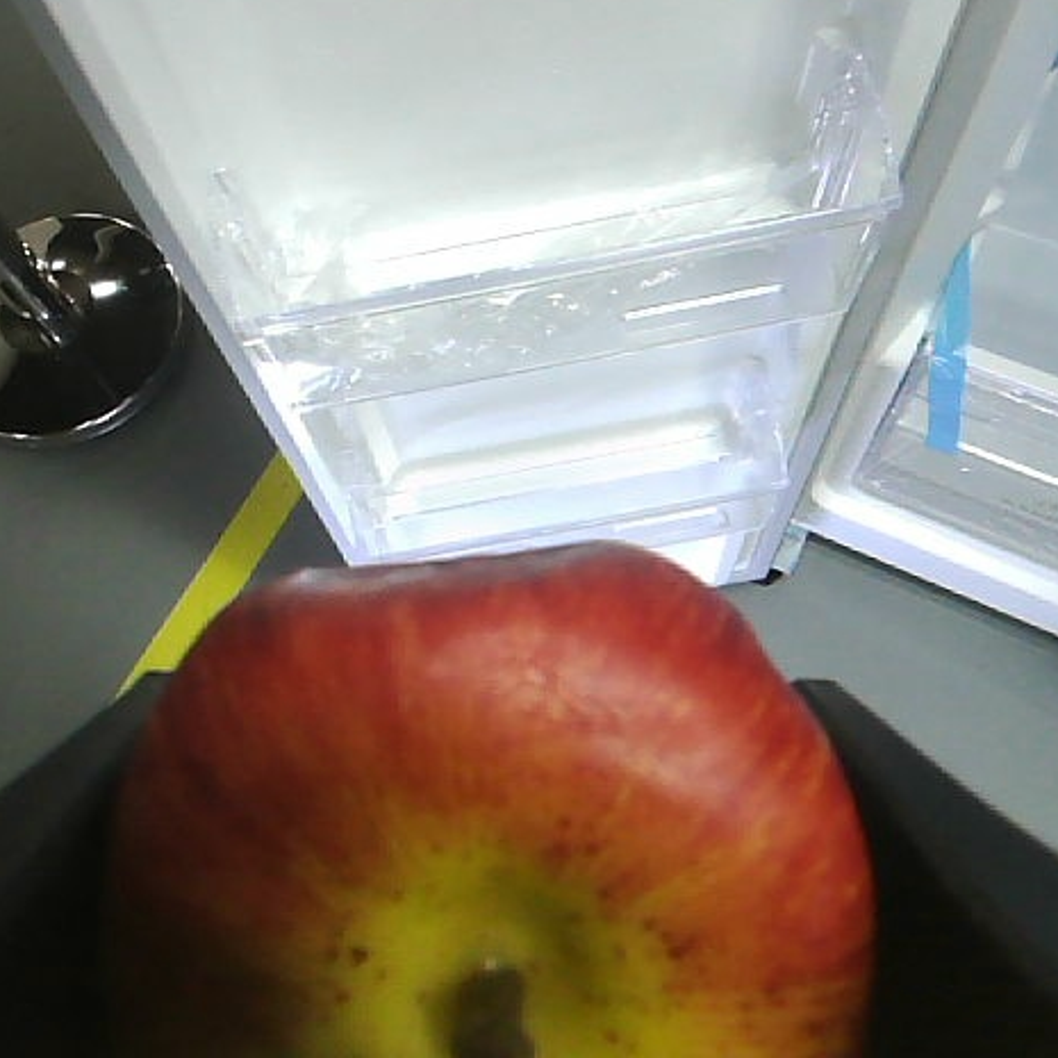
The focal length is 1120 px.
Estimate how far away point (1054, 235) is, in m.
1.13
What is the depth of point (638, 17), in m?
0.44
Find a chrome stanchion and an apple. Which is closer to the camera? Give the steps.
Chrome stanchion: pixel (55, 342), depth ~ 128.9 cm
Apple: pixel (510, 806), depth ~ 8.5 cm
Compare the depths: 8.5 < 128.9
Closer: apple
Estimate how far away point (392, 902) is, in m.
0.08
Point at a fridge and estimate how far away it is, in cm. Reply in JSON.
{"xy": [713, 267], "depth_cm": 47.1}
